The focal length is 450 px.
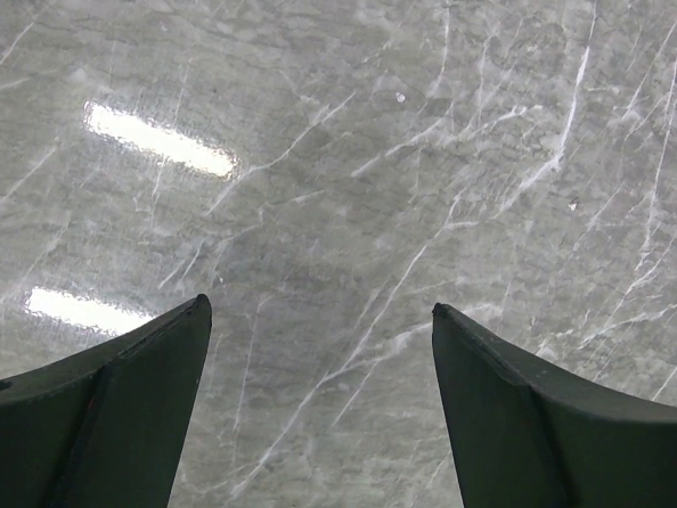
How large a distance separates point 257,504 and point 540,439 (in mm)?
312

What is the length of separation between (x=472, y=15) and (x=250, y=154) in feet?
0.640

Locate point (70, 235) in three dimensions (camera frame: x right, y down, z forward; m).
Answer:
(-0.163, -0.011, 0.269)

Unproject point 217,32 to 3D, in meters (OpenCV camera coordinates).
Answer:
(-0.076, -0.140, 0.280)

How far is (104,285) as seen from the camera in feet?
0.912

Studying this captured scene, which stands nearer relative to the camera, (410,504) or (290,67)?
(290,67)

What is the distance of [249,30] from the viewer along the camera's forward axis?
11.24 inches

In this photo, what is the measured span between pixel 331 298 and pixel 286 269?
0.039 meters

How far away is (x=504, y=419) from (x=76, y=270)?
26.9 centimetres

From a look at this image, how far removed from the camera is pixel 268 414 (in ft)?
1.044

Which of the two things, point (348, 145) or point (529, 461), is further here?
point (348, 145)

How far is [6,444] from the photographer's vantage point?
0.194 ft

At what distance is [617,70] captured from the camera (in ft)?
1.218

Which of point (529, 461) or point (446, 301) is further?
point (446, 301)

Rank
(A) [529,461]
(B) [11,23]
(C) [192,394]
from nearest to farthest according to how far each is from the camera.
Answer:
(A) [529,461]
(C) [192,394]
(B) [11,23]

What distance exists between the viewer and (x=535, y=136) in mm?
356

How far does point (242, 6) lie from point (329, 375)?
25.7 centimetres

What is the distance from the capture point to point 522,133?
352mm

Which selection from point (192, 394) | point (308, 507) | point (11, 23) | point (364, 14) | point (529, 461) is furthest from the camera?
point (308, 507)

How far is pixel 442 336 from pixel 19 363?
0.267 metres

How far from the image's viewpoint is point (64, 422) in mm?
71

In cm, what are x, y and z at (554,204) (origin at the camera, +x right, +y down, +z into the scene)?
(17.9, -4.1, 36.8)

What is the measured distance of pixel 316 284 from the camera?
31.7 cm
